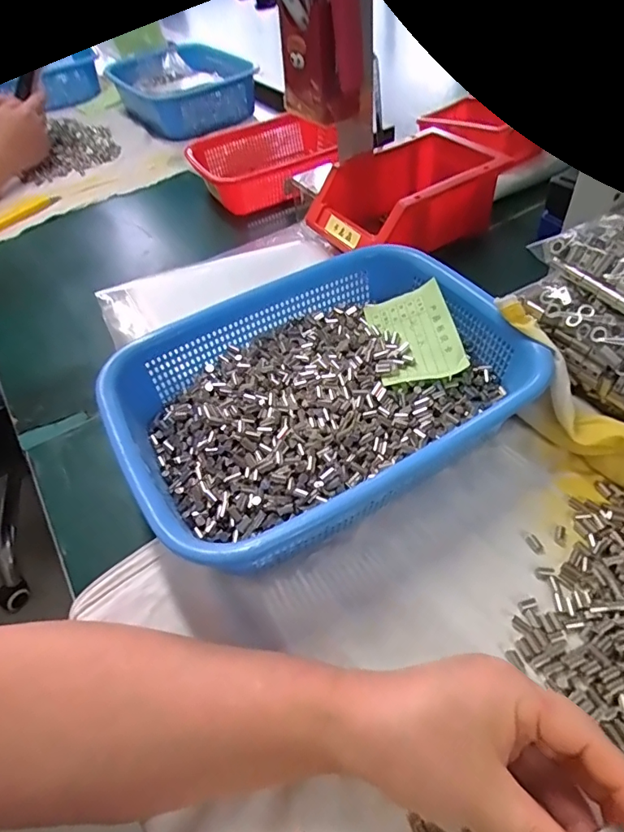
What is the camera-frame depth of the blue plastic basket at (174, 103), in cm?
87.8
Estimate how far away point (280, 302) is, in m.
0.337
